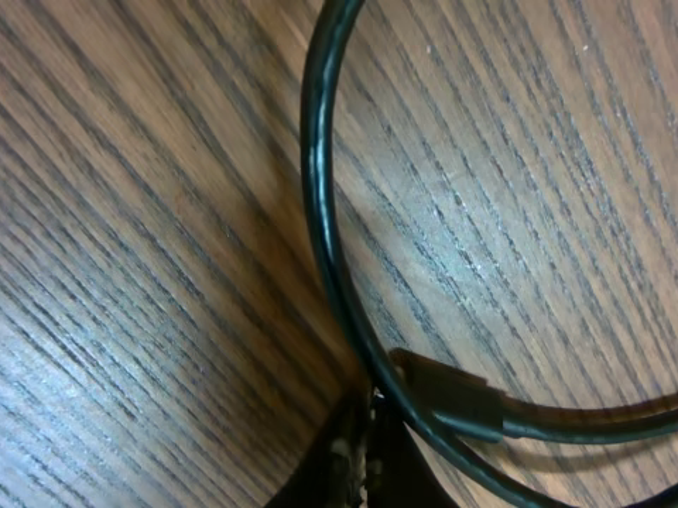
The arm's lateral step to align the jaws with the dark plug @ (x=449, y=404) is 1.8 centimeters right.
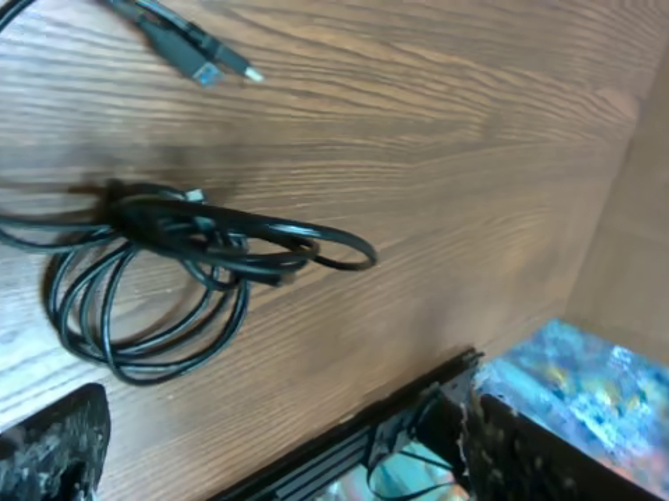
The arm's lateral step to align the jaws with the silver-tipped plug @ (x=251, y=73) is 2.3 centimeters left.
